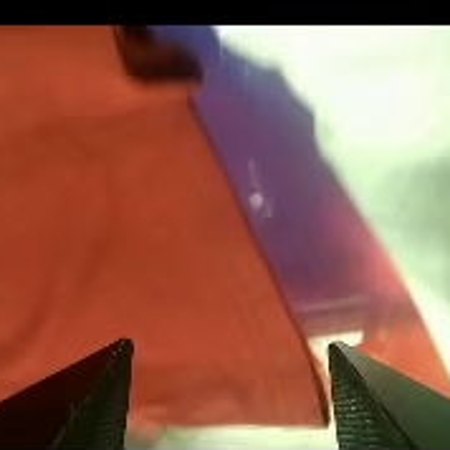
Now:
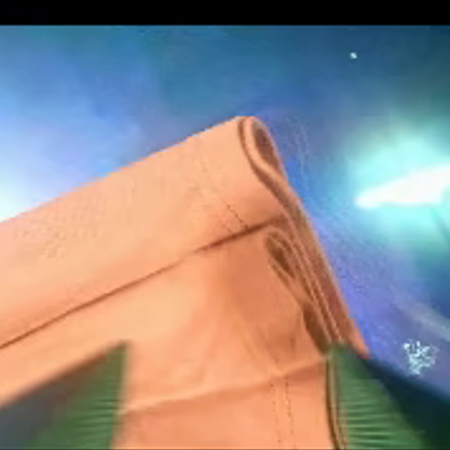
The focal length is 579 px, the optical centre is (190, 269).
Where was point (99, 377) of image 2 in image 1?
on the gripper
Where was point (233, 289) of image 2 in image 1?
out of view
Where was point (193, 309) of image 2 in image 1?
out of view
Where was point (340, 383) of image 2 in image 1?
on the gripper
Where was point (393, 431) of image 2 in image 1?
on the gripper
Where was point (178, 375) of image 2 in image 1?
out of view
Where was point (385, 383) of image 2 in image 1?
on the gripper
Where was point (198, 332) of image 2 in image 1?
out of view
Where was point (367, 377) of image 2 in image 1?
on the gripper
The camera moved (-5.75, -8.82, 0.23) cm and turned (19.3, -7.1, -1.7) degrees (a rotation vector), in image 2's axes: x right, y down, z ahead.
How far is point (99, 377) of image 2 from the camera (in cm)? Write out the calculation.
Same point in image 1: it moves with the camera, so can't triangulate
Depth ≈ 13.3 cm
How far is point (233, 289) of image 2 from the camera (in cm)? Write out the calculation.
Same point in image 1: out of view, so can't triangulate
Depth ≈ 21.9 cm
